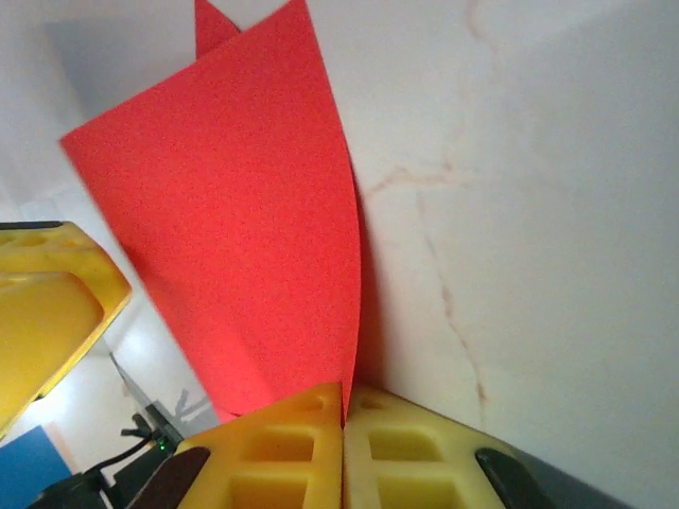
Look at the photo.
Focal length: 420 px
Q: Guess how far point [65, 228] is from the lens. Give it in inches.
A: 5.3in
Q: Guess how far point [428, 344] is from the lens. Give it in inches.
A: 2.7in
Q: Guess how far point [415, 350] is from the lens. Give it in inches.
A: 2.8in
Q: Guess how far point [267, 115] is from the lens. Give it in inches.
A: 2.8in
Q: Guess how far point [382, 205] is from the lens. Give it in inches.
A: 2.4in
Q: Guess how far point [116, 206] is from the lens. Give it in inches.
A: 5.4in
